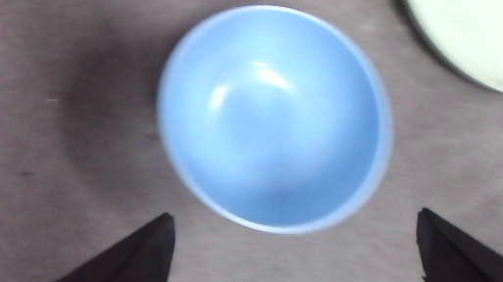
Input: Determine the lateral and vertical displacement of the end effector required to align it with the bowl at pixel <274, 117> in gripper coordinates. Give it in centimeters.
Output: 1.7 cm to the left and 3.6 cm down
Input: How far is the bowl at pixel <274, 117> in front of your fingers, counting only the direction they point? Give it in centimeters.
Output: approximately 18.0 cm
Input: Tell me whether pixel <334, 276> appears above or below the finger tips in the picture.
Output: below
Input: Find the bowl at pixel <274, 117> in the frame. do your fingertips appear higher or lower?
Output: lower
